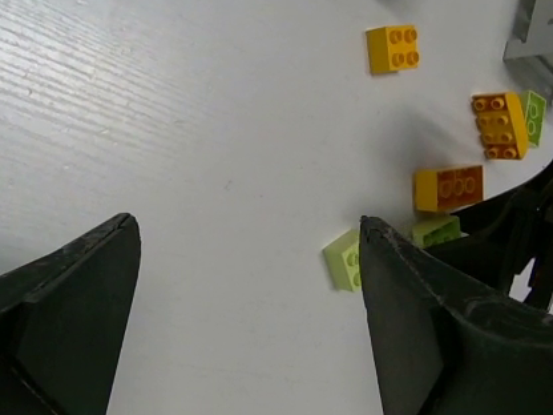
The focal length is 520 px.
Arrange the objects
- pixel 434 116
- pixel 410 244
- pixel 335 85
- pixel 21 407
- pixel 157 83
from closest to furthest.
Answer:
pixel 21 407 → pixel 410 244 → pixel 157 83 → pixel 335 85 → pixel 434 116

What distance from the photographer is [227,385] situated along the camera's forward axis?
333mm

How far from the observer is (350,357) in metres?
0.395

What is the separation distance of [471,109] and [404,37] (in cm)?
12.4

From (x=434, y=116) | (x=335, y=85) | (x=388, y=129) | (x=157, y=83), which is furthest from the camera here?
(x=434, y=116)

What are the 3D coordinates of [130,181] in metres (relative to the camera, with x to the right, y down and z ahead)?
(-0.079, -0.014, 0.281)

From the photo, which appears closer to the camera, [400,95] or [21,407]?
[21,407]

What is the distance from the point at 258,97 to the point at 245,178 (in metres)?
0.052

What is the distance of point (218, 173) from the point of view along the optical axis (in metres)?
0.313

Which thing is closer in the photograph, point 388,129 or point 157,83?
point 157,83

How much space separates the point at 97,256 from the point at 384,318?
0.064 meters

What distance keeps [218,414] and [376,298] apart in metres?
0.239

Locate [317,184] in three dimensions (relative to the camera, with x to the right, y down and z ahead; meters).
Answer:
(0.028, -0.016, 0.360)

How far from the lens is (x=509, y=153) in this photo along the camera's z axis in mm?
461

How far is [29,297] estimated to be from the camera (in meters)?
0.086

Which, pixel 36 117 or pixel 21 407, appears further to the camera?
pixel 36 117

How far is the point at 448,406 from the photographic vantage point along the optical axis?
0.078 metres

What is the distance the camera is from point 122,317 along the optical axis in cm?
13.5

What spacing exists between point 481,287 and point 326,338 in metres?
0.297

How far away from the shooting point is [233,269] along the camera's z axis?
12.83 inches

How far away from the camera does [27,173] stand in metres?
0.250

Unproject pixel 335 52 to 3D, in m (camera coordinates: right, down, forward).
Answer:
(0.041, -0.108, 0.359)

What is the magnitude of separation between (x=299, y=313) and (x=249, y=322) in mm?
41
